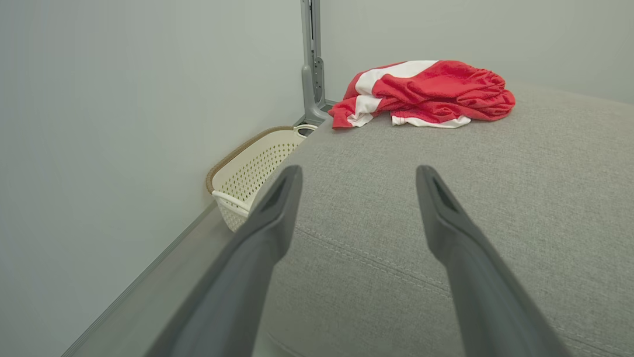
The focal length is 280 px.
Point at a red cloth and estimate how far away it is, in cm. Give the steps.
Pixel: (436, 93)
Endpoints: (345, 94), (511, 93)
Apparent size = sqrt((511 - 345)**2 + (94 - 93)**2) = 166 px
Physical size ~ 24.2 cm
Depth = focal length * physical size / apparent size = 280 * 24.2 / 166 = 40.8 cm
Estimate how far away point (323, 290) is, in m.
0.271
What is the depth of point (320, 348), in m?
0.314
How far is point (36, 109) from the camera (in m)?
0.321
